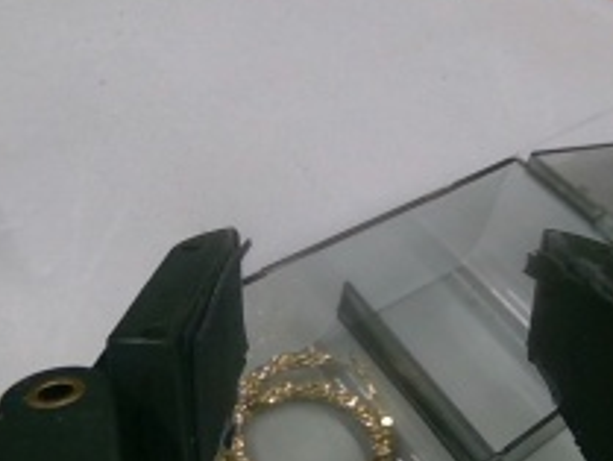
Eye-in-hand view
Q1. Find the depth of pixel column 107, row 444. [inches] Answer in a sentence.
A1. The camera is separated from pixel column 107, row 444 by 2.4 in.

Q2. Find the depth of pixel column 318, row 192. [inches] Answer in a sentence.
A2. The camera is separated from pixel column 318, row 192 by 9.2 in.

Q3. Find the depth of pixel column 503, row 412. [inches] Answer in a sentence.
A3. The camera is separated from pixel column 503, row 412 by 6.9 in.

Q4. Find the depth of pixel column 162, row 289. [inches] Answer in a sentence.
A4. The camera is separated from pixel column 162, row 289 by 3.4 in.

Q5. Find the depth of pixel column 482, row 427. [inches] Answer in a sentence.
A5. The camera is separated from pixel column 482, row 427 by 6.8 in.

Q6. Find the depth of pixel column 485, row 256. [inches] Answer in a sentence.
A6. The camera is separated from pixel column 485, row 256 by 8.3 in.

